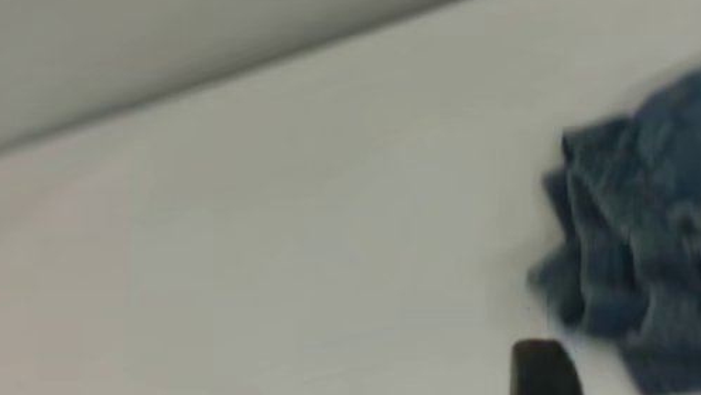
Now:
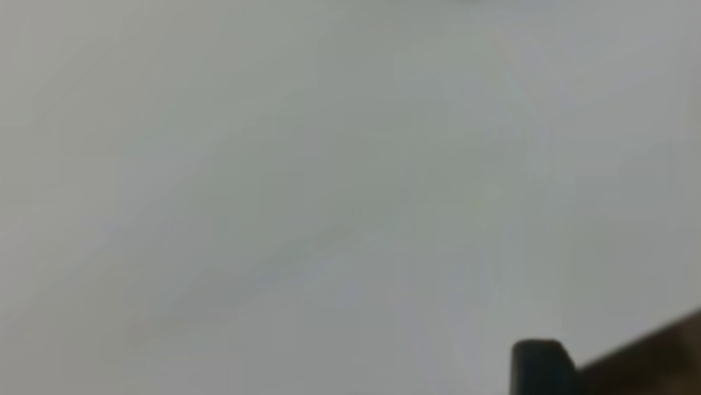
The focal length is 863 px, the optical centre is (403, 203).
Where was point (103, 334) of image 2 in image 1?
out of view
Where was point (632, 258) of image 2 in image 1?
out of view
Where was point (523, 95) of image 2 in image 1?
out of view
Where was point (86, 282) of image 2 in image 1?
out of view
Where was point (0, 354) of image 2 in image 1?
out of view
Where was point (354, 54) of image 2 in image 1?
out of view
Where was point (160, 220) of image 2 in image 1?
out of view
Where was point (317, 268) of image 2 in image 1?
out of view
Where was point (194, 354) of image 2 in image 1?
out of view
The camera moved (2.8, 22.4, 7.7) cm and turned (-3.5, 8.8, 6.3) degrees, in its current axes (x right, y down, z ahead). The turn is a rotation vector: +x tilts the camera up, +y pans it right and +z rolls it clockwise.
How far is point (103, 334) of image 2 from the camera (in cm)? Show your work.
Same point in image 1: out of view, so can't triangulate
Estimated depth ≈ 44.1 cm
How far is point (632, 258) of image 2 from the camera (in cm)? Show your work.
Same point in image 1: out of view, so can't triangulate
Estimated depth ≈ 44.8 cm
